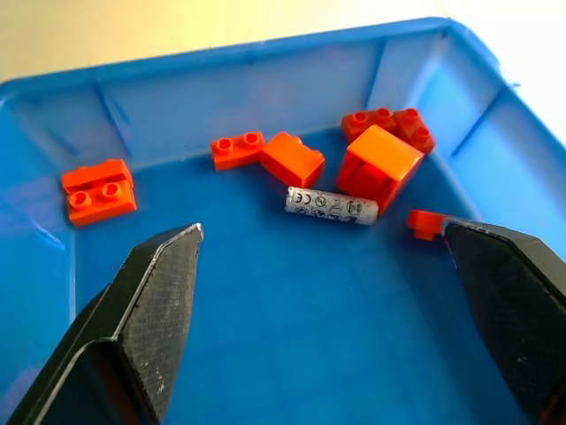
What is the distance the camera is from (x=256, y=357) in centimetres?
14.8

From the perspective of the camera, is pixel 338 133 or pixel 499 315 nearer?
pixel 499 315

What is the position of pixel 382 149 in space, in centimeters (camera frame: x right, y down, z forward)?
(5.2, -3.2, 17.4)

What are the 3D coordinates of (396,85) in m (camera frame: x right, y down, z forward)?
(0.070, -0.075, 0.206)

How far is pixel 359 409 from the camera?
0.454 feet

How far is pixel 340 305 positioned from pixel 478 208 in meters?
0.087

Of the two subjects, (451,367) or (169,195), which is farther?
(169,195)

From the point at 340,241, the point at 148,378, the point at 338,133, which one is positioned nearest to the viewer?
the point at 148,378

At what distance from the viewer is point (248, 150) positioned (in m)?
0.199

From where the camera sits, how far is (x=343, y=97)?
0.685ft

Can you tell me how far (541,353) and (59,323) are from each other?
16.6cm

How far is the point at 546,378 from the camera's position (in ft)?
0.202

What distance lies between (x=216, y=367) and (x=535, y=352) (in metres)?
0.116

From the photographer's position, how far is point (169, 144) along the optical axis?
0.193 metres

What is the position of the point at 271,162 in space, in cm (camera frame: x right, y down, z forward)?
(-0.4, -2.8, 19.5)

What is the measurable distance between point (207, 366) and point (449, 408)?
0.327 feet

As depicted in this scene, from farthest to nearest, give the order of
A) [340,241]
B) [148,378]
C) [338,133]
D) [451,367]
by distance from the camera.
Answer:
[338,133] > [340,241] > [451,367] > [148,378]

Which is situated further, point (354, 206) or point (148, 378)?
point (354, 206)

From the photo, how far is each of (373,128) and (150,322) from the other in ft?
0.497

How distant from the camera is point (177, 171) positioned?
0.196 metres

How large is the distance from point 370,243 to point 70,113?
15.9 centimetres

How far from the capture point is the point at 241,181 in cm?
19.4

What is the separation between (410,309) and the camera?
6.26 inches
